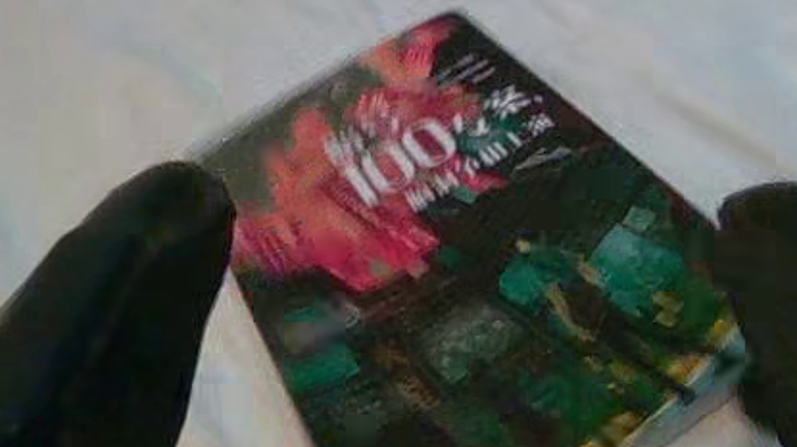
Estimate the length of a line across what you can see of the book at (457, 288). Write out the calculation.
True size ≈ 14.4 cm
Edge pixels: (288, 391), (650, 172)
Size in pixels = sqrt((650 - 288)^2 + (391 - 172)^2) = 423 px
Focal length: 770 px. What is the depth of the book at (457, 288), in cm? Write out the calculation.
Depth = focal length * true size / size in pixels = 770 * 14.4 / 423 = 26.2 cm
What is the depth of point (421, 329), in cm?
24.8
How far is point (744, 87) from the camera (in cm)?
30.8
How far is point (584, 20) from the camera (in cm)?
36.0
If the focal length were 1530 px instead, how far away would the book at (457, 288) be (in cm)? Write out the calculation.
Depth = focal length * true size / size in pixels = 1530 * 14.4 / 423 = 52.1 cm
